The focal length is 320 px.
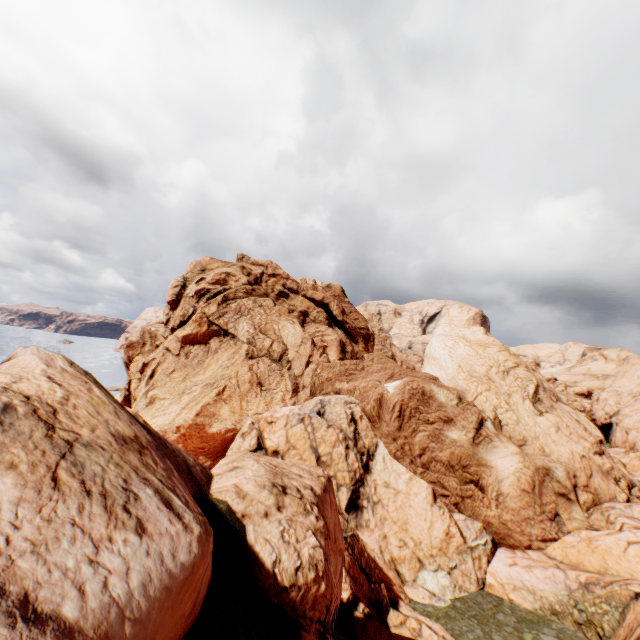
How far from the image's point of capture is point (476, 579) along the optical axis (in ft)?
71.9

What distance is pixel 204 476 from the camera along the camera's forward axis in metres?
7.93

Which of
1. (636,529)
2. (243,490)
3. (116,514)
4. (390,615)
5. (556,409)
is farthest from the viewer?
(556,409)

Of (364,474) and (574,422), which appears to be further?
(574,422)

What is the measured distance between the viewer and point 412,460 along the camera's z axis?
88.6 feet

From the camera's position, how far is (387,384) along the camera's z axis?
2997 cm

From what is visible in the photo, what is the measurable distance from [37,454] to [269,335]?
117 feet

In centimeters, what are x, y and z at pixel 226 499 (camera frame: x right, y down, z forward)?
(-209, 402, 717)

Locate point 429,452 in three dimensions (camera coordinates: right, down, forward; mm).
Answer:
(9164, 11089, 26781)

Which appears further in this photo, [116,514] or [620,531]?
[620,531]

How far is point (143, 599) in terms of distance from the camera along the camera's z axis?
2.99 m

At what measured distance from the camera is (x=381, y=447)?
28.3m

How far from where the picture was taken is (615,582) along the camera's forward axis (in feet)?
58.8

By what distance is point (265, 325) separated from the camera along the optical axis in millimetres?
39625

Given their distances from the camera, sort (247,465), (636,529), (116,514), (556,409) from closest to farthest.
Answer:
(116,514) < (247,465) < (636,529) < (556,409)

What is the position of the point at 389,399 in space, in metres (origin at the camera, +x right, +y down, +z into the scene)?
(6.32, 7.23, 29.09)

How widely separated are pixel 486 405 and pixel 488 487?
10.1m

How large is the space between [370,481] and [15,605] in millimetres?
27089

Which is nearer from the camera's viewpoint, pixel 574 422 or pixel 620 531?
pixel 620 531

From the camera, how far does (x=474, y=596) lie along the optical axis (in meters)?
20.8

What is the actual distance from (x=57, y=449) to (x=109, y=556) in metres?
1.42

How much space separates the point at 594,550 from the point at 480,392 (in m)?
14.7

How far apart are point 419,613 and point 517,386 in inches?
900
